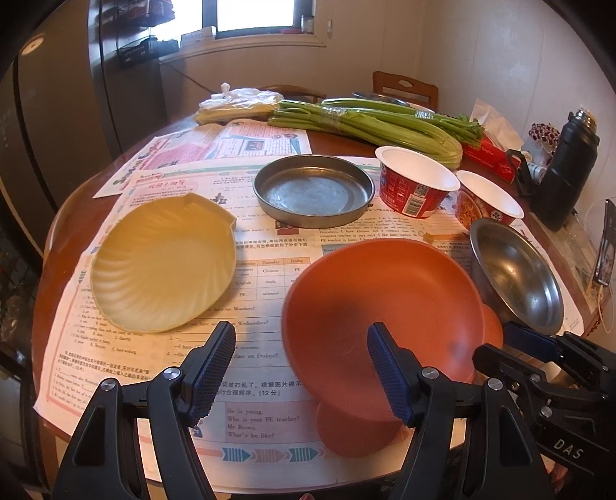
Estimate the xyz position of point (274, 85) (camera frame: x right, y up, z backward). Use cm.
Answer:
(-16.3, 99.0, -104.5)

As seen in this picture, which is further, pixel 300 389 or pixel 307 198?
pixel 307 198

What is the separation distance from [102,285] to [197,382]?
0.513 ft

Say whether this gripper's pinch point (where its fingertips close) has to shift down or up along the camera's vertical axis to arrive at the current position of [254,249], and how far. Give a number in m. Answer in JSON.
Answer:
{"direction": "up", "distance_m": 0.048}

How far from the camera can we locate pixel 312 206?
25.6 cm

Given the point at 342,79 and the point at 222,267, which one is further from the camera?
the point at 342,79

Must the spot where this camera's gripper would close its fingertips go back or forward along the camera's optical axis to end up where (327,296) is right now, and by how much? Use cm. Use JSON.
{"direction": "forward", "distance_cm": 3.0}

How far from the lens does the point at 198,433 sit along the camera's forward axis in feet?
0.36

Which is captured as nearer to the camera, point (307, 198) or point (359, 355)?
point (359, 355)

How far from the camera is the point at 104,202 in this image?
0.26 m

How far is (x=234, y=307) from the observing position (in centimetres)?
17.2

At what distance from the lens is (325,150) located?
0.36 metres

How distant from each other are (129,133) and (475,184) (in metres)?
1.12

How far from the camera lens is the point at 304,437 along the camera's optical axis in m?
0.12

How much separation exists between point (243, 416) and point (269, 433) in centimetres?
1.9

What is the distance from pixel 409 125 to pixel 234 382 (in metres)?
0.46

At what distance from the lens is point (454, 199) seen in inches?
11.71

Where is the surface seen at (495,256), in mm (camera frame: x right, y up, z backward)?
(207, 7, -195)

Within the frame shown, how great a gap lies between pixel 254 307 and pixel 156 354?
8.5cm

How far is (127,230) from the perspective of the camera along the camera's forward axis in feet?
0.62

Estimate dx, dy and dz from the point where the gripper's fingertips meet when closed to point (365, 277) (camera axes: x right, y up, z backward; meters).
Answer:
(0.046, 0.024, -0.043)

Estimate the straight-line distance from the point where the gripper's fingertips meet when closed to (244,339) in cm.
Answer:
5.1

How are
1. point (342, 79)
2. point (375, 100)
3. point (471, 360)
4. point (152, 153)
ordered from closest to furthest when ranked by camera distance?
point (471, 360) → point (152, 153) → point (375, 100) → point (342, 79)

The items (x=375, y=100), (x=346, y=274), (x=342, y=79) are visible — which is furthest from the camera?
(x=342, y=79)

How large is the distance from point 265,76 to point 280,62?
4.70 inches

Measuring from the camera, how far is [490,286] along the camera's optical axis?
0.14 metres

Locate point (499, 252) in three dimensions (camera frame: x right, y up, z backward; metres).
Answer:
(0.213, 0.012, -0.194)
